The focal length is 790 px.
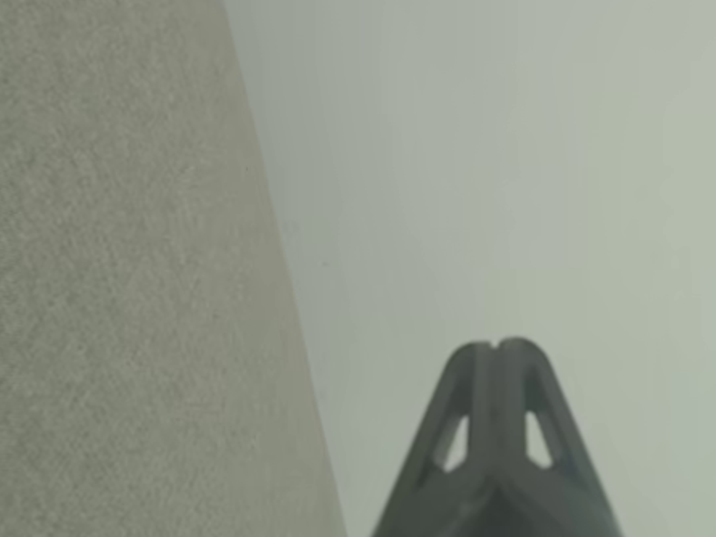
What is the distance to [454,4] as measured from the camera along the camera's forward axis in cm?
56.6

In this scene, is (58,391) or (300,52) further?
(300,52)

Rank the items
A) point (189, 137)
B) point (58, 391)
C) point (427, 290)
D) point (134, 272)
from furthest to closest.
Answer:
point (427, 290)
point (189, 137)
point (134, 272)
point (58, 391)

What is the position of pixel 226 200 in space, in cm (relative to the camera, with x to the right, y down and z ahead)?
(-5.0, -2.7, 33.1)

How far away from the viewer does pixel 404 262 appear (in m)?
0.69

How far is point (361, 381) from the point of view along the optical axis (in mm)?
777

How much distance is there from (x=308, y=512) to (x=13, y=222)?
25.1cm

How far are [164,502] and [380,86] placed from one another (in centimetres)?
40.5

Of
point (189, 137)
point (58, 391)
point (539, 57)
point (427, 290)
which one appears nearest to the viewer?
point (58, 391)

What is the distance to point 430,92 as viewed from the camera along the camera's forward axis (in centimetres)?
60.6

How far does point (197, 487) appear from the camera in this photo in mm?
300

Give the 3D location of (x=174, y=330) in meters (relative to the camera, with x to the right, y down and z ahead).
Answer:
(-0.061, 0.022, 0.288)

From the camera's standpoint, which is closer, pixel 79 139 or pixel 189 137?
pixel 79 139

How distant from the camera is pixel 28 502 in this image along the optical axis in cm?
21.6

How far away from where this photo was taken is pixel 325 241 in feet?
2.28

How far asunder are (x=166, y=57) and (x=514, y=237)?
418 millimetres

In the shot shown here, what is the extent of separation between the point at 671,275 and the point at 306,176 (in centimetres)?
31.8

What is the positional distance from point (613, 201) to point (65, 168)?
1.577ft

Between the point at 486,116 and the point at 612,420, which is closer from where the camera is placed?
the point at 486,116

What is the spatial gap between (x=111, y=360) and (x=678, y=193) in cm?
49.1

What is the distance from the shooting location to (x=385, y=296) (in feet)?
2.35

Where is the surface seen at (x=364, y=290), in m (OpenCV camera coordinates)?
(0.007, 0.020, 0.717)

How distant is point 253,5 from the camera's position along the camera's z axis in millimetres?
598
